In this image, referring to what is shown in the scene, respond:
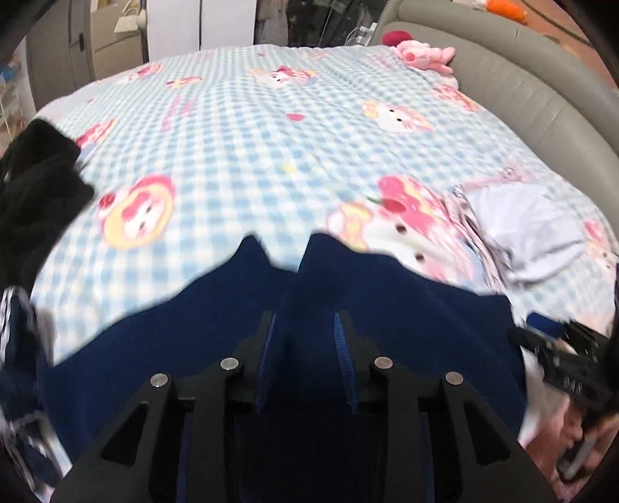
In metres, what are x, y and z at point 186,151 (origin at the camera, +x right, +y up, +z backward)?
(-0.170, 0.153, -0.289)

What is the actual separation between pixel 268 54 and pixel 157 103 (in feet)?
1.640

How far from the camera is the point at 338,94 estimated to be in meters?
0.450

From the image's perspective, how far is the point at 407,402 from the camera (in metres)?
0.056

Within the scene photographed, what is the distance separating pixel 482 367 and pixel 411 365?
6.9 cm

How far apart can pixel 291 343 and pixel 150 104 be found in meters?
0.622

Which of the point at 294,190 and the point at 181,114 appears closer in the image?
the point at 294,190

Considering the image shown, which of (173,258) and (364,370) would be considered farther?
(173,258)

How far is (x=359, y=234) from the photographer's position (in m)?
0.240

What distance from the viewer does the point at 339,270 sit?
0.609 feet

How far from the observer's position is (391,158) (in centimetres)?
33.7

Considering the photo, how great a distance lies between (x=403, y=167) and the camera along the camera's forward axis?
0.329 m

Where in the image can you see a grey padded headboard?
(514, 89)

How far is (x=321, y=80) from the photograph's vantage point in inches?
19.85

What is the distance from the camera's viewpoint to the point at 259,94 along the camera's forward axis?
424 mm

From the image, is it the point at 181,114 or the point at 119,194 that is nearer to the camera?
the point at 119,194

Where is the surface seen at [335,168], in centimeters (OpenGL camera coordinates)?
(4.2, 12.0, -30.2)

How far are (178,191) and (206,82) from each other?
0.476 meters
